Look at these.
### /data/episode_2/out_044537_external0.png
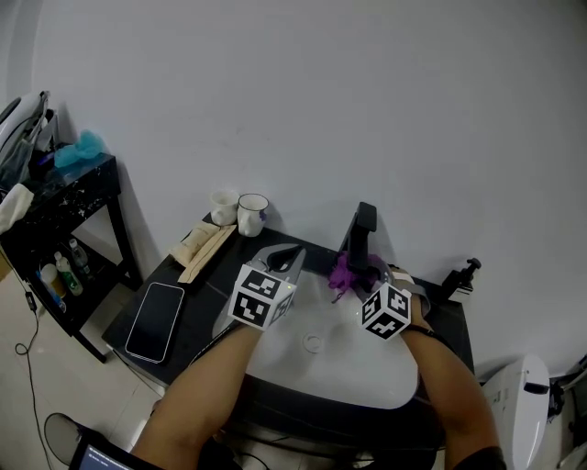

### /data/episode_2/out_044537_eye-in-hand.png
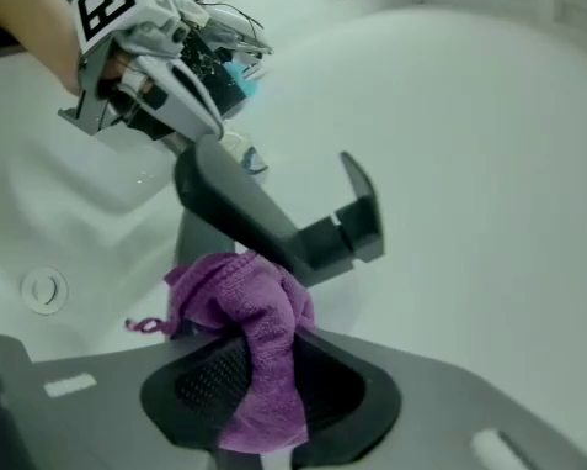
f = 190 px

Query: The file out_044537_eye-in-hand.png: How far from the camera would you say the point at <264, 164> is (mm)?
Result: 325 mm
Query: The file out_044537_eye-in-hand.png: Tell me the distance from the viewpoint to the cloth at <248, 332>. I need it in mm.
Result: 84 mm
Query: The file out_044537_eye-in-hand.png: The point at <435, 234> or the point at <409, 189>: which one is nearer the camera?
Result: the point at <435, 234>
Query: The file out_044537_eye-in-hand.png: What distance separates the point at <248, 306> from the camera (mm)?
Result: 81 mm
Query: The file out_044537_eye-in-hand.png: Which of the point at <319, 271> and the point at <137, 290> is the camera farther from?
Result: the point at <137, 290>
